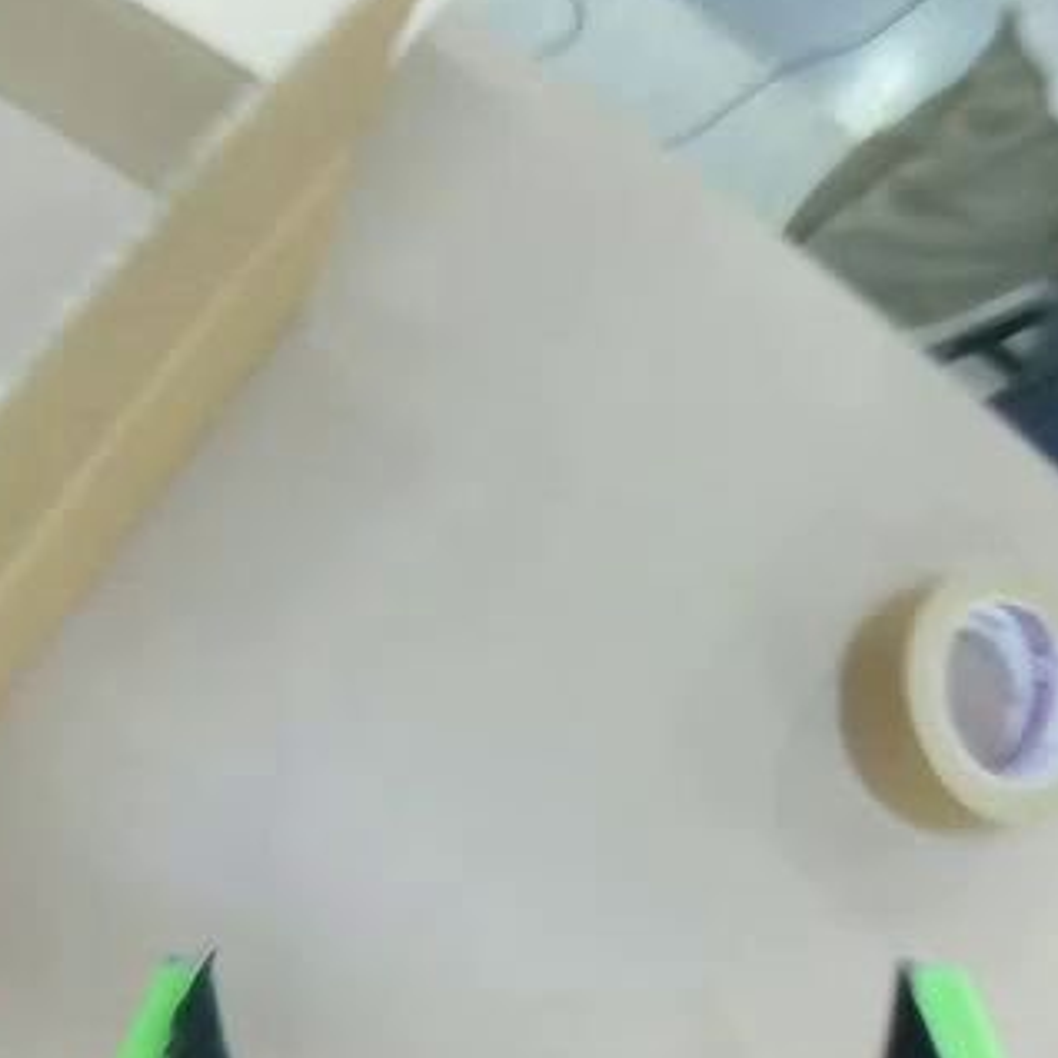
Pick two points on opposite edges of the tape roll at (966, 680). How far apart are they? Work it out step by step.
True size ≈ 10.5 cm
Edges: (966, 573), (966, 830)
Apparent size = 830 - 573 = 257 px
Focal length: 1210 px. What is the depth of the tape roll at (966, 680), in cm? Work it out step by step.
Distance = focal length · true size / apparent size = 1210 · 10.5 / 257 = 49.4 cm
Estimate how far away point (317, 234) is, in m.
0.401
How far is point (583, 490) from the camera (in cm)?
48.6
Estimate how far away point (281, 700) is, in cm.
43.8
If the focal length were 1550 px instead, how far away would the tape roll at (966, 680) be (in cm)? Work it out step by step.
Distance = focal length · true size / apparent size = 1550 · 10.5 / 257 = 63.3 cm
